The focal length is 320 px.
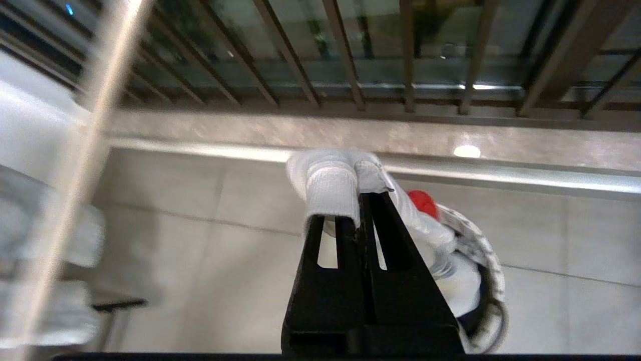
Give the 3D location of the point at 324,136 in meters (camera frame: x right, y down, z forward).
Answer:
(0.004, -0.135, 0.952)

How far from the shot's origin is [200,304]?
3.996ft

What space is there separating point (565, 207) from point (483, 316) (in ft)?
1.77

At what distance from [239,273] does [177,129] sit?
56.0 cm

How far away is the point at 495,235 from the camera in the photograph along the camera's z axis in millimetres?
992

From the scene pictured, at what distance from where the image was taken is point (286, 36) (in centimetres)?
72.0

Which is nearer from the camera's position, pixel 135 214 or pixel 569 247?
pixel 569 247

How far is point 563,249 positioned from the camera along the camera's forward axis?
925 mm

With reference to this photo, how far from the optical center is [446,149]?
2.754ft

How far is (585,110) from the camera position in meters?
0.72

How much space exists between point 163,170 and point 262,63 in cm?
82.4

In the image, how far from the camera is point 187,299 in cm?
123.9

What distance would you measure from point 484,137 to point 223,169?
0.96m

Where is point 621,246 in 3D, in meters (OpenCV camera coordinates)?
(0.815, 0.176, 0.883)

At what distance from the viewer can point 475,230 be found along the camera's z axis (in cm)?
72.0

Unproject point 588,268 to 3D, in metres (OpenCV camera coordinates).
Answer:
(0.735, 0.237, 0.893)

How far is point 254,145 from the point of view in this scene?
3.421 ft

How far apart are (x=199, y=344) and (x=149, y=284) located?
1.088ft

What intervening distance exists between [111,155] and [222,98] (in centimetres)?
85.0

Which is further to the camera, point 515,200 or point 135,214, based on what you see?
point 135,214
